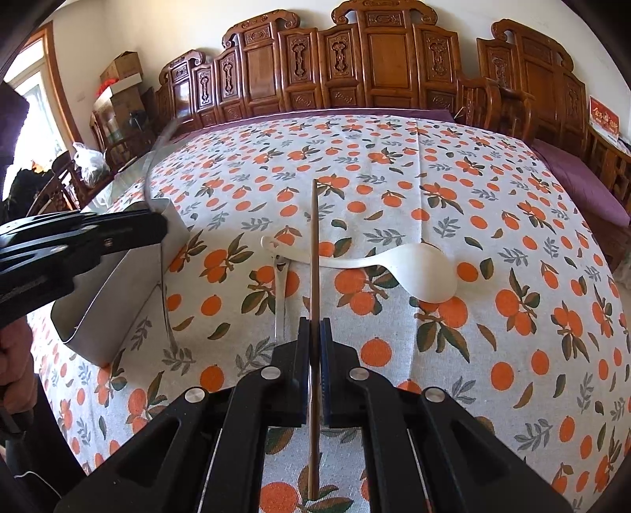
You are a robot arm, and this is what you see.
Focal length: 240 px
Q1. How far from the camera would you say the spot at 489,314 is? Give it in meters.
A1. Roughly 0.150 m from the viewpoint.

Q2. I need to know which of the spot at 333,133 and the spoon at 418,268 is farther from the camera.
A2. The spot at 333,133 is deeper.

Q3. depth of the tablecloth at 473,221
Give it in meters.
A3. I'd say 0.219 m.

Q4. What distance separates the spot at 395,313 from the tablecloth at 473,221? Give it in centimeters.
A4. About 14.8 cm, straight-line.

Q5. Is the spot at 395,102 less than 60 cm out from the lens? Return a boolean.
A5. false

